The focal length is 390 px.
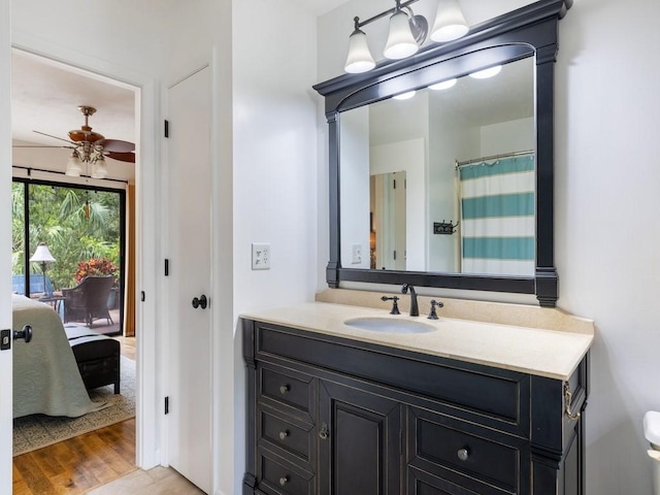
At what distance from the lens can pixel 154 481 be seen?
6.59ft

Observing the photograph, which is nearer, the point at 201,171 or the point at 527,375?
the point at 527,375

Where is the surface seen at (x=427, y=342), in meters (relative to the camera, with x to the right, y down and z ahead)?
(0.31, 0.31, 1.24)

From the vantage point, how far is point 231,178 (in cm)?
177

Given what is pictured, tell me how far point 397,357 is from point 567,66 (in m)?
1.22

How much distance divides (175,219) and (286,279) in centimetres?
70

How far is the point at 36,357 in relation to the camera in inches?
104

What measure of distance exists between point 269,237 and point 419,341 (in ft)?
3.16

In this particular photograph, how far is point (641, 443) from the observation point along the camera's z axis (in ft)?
4.19

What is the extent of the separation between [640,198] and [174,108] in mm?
2141

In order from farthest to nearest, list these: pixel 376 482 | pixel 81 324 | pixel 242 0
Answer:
pixel 81 324 → pixel 242 0 → pixel 376 482

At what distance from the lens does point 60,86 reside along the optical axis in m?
2.91

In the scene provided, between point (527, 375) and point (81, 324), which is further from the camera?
point (81, 324)

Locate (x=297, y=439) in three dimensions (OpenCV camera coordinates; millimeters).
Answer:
(-132, 780, 1571)

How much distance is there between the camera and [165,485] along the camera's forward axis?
198 centimetres

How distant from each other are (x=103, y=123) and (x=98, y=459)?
3085 millimetres

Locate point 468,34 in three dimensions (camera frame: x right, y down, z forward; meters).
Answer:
(0.56, -0.87, 1.58)

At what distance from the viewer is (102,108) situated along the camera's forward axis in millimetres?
3432

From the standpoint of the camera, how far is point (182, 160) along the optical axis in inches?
81.7

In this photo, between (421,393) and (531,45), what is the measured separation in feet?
4.37

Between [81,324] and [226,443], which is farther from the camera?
[81,324]

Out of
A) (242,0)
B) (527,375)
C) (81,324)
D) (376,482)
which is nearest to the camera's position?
(527,375)

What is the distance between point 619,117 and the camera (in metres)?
1.32
